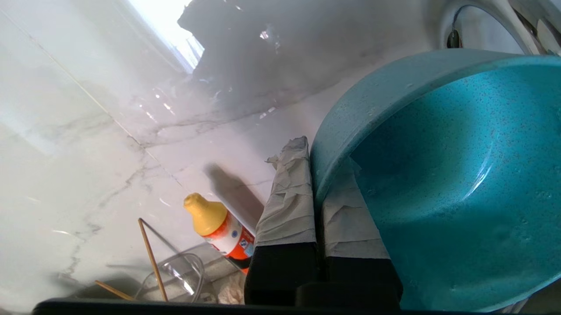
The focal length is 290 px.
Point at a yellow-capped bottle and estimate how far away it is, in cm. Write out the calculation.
Position in the image: (219, 232)
Opposite edges: (208, 242), (234, 217)
Size in pixels = √((234 - 208)² + (242 - 217)²) = 36 px
Physical size ≈ 4.9 cm
Distance = focal length · physical size / size in pixels = 290 · 4.9 / 36 = 39.5 cm
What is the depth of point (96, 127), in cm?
38.3
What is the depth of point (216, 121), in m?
0.40
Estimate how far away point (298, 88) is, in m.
0.38
